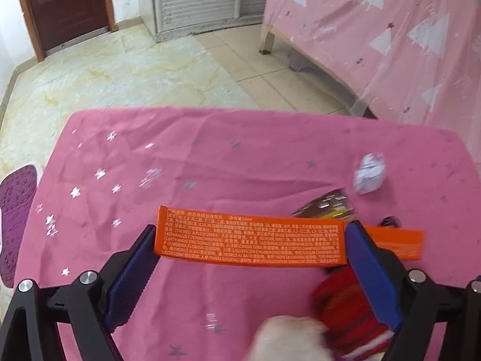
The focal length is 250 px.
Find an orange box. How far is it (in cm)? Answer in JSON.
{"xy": [251, 242], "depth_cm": 10.2}
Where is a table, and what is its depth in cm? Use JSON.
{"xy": [211, 136], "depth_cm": 24.7}
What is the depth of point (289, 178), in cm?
22.8
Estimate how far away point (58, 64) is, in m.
1.573
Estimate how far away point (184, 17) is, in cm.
175.7
